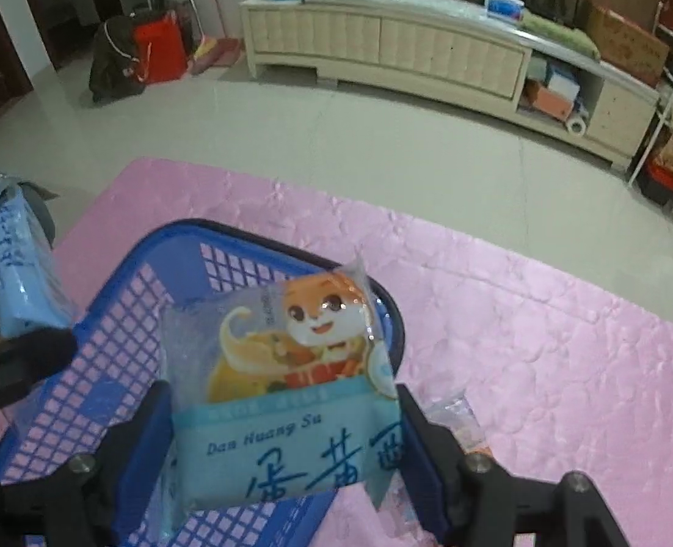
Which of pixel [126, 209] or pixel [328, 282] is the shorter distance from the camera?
pixel [328, 282]
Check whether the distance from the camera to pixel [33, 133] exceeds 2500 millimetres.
no
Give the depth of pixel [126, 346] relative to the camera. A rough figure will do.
215 millimetres
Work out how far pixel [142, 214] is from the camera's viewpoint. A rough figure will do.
367 millimetres
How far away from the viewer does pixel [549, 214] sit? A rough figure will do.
1002 millimetres
